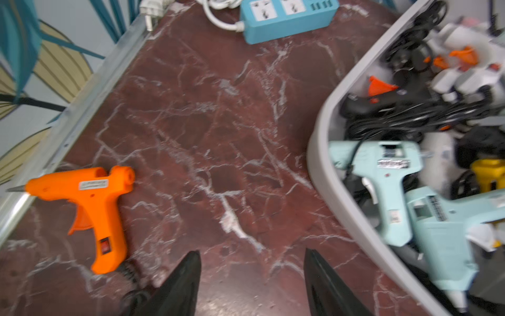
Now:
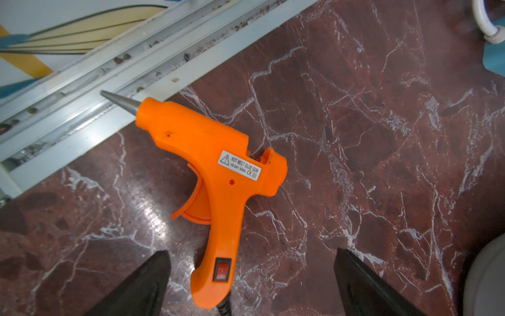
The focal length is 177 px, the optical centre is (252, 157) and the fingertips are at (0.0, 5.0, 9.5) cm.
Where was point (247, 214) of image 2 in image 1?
[126, 211]
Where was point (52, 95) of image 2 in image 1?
out of view
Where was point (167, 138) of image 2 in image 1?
[45, 192]
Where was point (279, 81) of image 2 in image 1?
[115, 128]
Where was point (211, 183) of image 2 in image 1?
[80, 202]
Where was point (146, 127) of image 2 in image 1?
[34, 194]
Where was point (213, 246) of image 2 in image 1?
[96, 235]
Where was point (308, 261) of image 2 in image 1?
[182, 218]
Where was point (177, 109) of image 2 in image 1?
[46, 175]
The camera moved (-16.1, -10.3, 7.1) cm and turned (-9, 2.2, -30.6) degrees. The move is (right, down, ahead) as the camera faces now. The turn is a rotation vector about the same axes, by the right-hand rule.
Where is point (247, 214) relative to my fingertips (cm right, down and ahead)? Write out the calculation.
In image 1: (126, 211)
Lens distortion: small
With the camera's turn undone = (126, 211) rotated by (9, -2.2, 30.6) degrees = (113, 110)
Shift in x = 113 - 247 = -134 px
Pixels from centre = 113 - 252 = -139 px
Depth = (focal length * move right - pixels from centre * move ahead) / shift = (177 * (-16.1) - (-139) * 7.1) / (-134) = (-2849.7 - (-986.9)) / (-134) = -1862.8 / (-134) = 13.9 cm
Right of the camera ~ -0.4 cm
Down from the camera ~ 4.2 cm
From the fingertips = (right, down, depth) - fingertips = (-0.4, 4.2, 13.9) - (0.0, 5.0, 9.5) = (-0.4, -0.8, 4.4) cm
Would the fingertips close on that exact spot? no
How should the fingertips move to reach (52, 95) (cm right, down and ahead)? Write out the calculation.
In image 1: out of view, so can't triangulate
Depth ~ 14.7 cm
Right of the camera ~ -16.6 cm
Down from the camera ~ -4.8 cm
From the fingertips = (right, down, depth) - fingertips = (-16.6, -4.8, 14.7) - (0.0, 5.0, 9.5) = (-16.6, -9.8, 5.2) cm
Would the fingertips close on that exact spot? no
